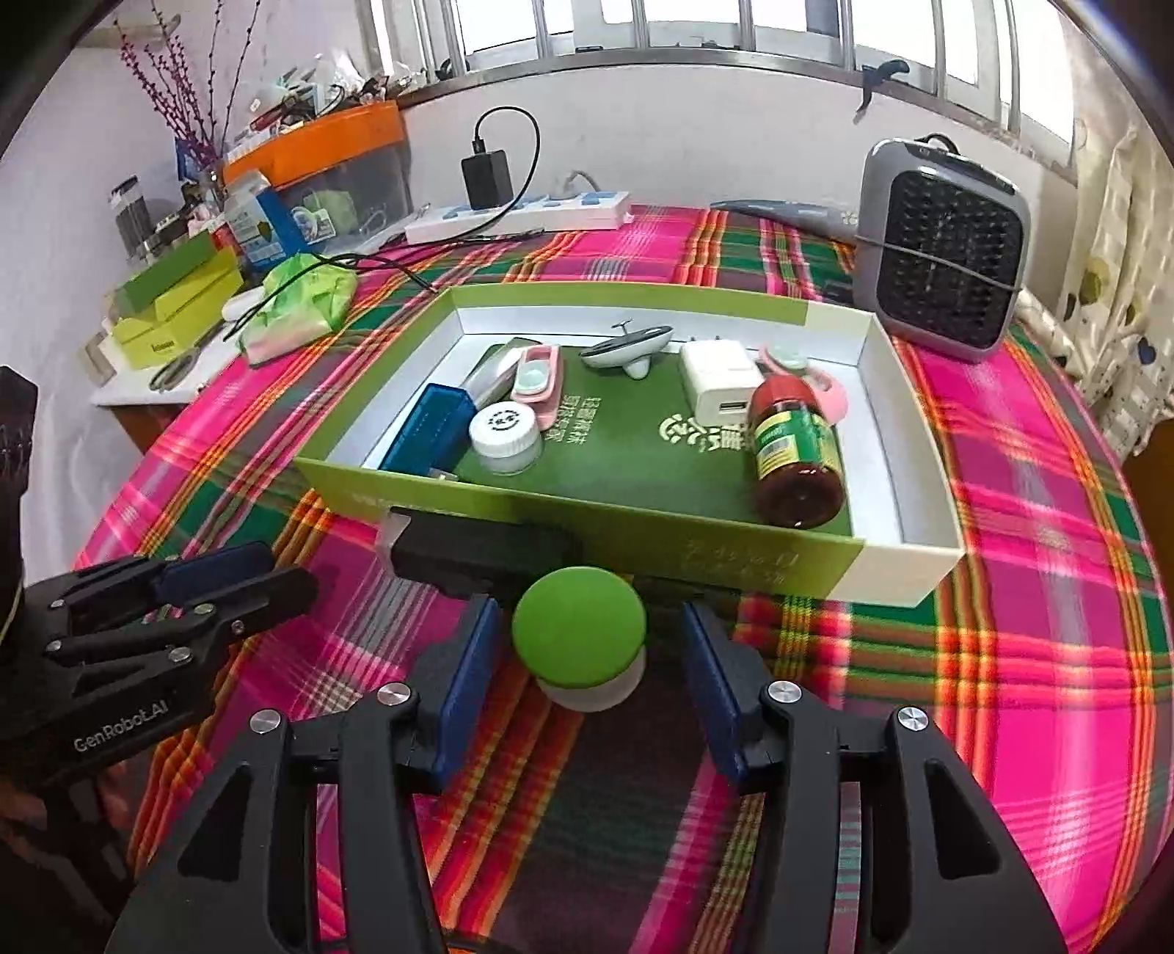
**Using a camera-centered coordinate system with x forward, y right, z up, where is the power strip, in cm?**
[39.7, -7.1, 28.7]

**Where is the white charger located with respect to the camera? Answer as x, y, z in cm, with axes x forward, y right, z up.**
[17.4, 5.7, 4.2]

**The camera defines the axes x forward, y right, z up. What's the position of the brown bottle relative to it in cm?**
[13.1, 6.7, 0.9]

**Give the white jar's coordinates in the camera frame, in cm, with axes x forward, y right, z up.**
[16.9, -2.9, 2.1]

